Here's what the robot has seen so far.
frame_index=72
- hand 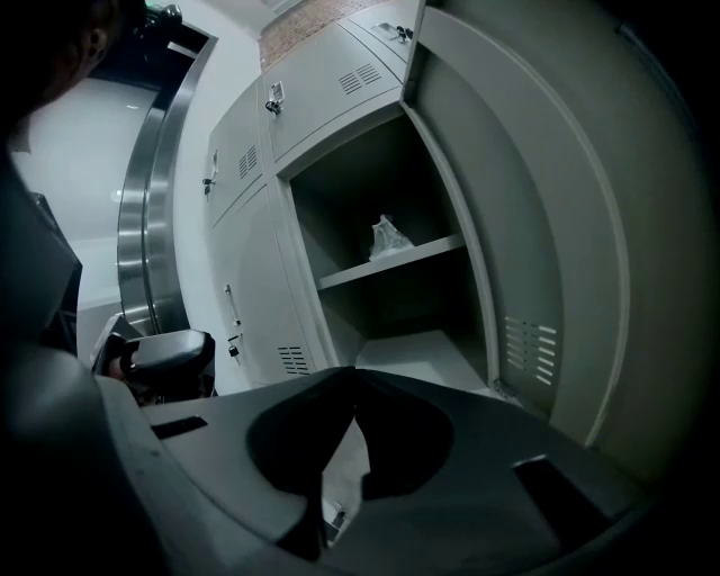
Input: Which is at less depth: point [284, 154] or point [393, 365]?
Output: point [284, 154]
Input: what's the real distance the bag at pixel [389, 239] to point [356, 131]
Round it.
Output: 20 cm
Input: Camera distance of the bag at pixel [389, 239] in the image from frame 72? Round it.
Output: 32 cm
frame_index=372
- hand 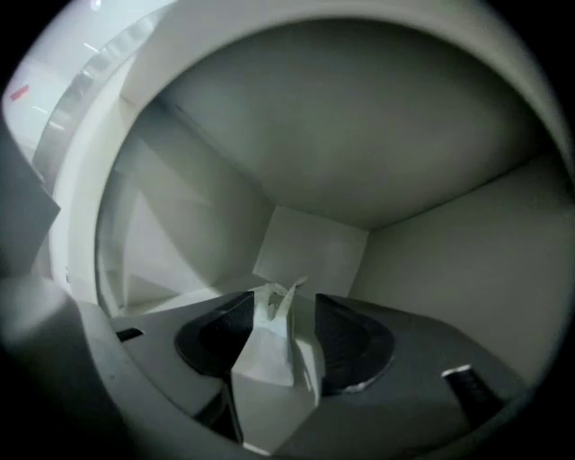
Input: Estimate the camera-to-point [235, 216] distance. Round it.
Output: 26 cm
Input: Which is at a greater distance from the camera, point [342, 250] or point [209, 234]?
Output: point [342, 250]
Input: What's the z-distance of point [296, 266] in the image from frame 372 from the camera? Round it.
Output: 36 cm
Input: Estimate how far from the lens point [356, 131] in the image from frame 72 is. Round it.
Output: 22 cm
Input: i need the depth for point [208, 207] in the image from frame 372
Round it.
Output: 19 cm
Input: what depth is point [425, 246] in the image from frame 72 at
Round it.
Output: 24 cm
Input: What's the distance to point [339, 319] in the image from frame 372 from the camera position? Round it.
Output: 6 cm
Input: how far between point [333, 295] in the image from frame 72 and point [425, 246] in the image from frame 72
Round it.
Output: 23 cm
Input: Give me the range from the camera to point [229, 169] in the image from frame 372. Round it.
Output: 20 cm
